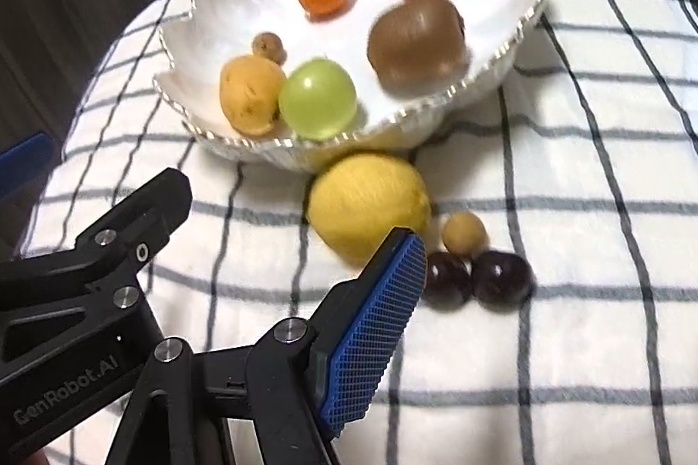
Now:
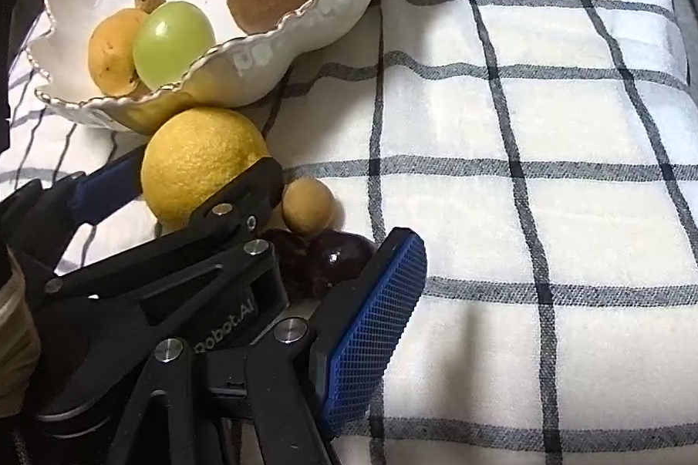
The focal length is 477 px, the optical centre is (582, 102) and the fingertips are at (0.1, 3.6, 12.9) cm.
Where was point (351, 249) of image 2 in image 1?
[509, 264]
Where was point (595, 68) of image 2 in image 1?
[672, 132]
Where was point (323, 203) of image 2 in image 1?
[478, 231]
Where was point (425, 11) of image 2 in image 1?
[534, 82]
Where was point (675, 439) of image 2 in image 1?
out of view
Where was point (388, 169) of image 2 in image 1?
[523, 205]
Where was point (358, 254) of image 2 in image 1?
[518, 266]
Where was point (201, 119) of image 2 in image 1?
[381, 163]
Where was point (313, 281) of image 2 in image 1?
[477, 288]
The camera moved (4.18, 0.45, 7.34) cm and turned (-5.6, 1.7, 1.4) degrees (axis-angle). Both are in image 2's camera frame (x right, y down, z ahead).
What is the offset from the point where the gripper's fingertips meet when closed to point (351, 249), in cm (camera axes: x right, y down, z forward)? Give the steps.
Same point in image 1: (509, 264)
Lens distortion: too large to triangulate
Depth by eye: about 14.2 cm
Right of the camera: about -7.8 cm
Down from the camera: about 5.0 cm
From the fingertips = (right, down, depth) - fingertips = (-7.8, 5.0, 14.2) - (0.1, 3.6, 12.9) = (-7.9, 1.4, 1.3) cm
Between the fingers? no
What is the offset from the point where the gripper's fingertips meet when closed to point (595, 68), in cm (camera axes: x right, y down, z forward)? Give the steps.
Same point in image 1: (672, 132)
Lens distortion: small
Corrected for the turn = (672, 132) rotated by (5.6, -1.7, -1.4) degrees = (657, 83)
Shift in x = 657 - 595 = 62 px
Pixels from centre = 657 - 582 = 75 px
Depth = (focal length * move right - pixels from centre * move ahead) / shift = (477 * 4.18 - 75 * 7.34) / 62 = (1993.86 - 550.5) / 62 = 1443.36 / 62 = 23.3 cm
Right of the camera = (x - centre x) * depth / focal length = (595 - 582) * 23.3 / 477 = 0.6 cm
Down from the camera = (y - centre y) * depth / focal length = (68 - 102) * 23.3 / 477 = -1.7 cm
From the fingertips = (right, down, depth) - fingertips = (0.6, -1.7, 23.3) - (0.1, 3.6, 12.9) = (0.5, -5.3, 10.4) cm
Between the fingers? no
